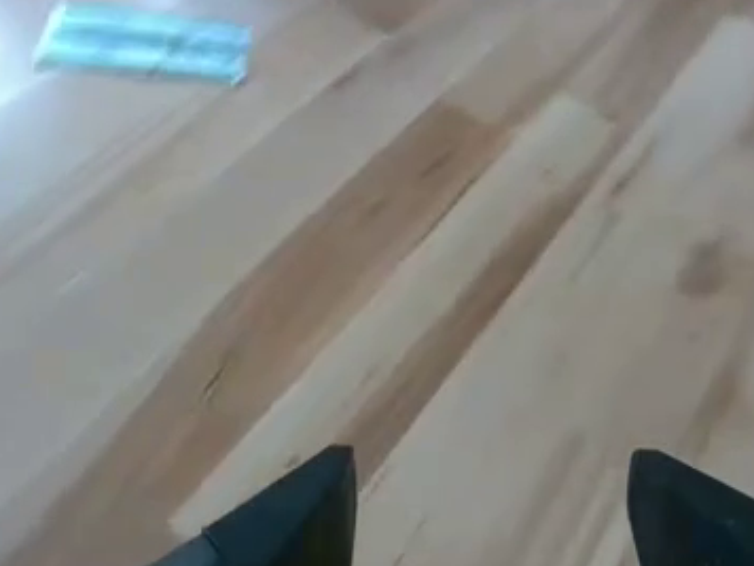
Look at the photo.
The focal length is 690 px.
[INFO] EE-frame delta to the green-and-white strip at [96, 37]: Left: 6.7 inches; up: 3.6 inches; forward: 9.8 inches.
